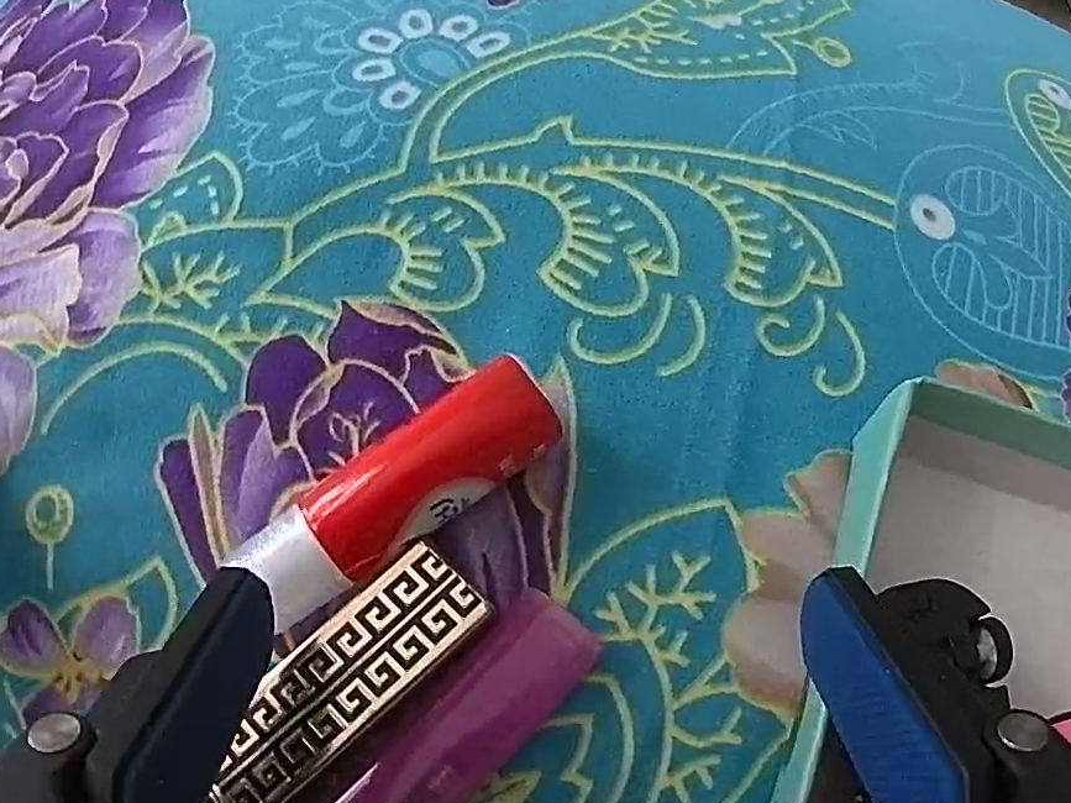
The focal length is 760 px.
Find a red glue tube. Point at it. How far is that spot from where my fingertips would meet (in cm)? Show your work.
Where the fingertips would meet: at (537, 583), depth ≈ 12.9 cm
Red glue tube: at (489, 424), depth ≈ 14.1 cm
Ahead = object depth - fingertip depth = 14.1 - 12.9 = 1.2 cm
Right of the fingertips ≈ -0.9 cm
Down from the fingertips ≈ -2.7 cm
Straight-line distance = √(ahead² + right² + down²) = √(1.2² + (-0.9)² + (-2.7)²) = 3.1 cm
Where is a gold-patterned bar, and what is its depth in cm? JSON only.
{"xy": [414, 614], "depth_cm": 13.3}
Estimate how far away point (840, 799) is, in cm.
12.5
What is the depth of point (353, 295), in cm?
17.6
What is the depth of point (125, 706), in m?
0.07
